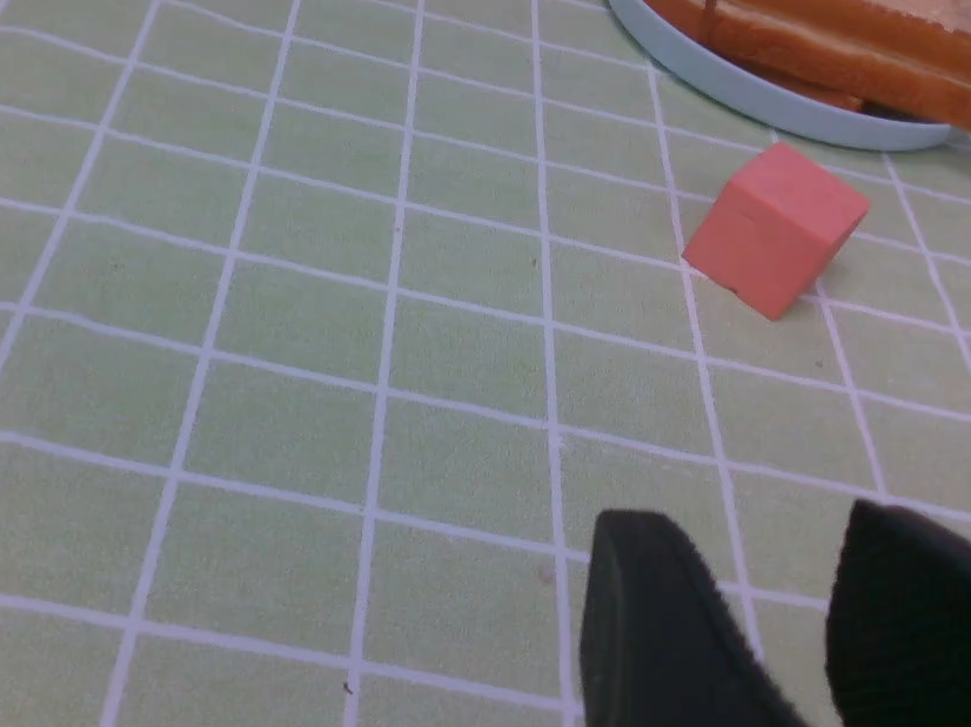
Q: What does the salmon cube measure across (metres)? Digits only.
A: 0.037
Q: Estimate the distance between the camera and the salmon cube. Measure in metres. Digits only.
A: 0.310
